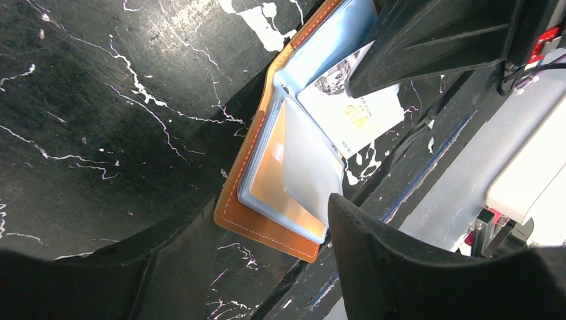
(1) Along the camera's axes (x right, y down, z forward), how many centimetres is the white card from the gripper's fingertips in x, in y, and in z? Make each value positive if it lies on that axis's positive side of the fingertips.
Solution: (5.5, -4.7, 4.8)
